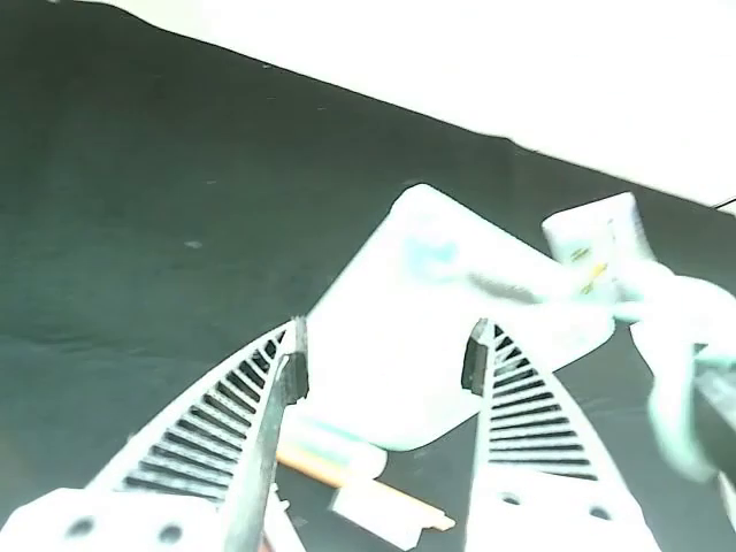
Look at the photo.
Operator: How far back is the spot at pixel (637, 354) relative to the spot at pixel (696, 531), as seen by the camera?
Robot: Subtracting the depth of the spot at pixel (696, 531) from that of the spot at pixel (637, 354) gives 8.5 centimeters.
Operator: What's the camera depth reading for the spot at pixel (645, 446)?
Robot: The depth of the spot at pixel (645, 446) is 37.8 centimeters.
Operator: what is distance of the spot at pixel (643, 408) to the camera
Robot: The distance between the lens and the spot at pixel (643, 408) is 39.7 centimeters.
Operator: the depth at the spot at pixel (646, 437)?
Robot: The scene depth at the spot at pixel (646, 437) is 38.3 centimeters.
Operator: how far apart the spot at pixel (645, 446) and the spot at pixel (718, 523)
Robot: The distance from the spot at pixel (645, 446) to the spot at pixel (718, 523) is 6.2 centimeters.
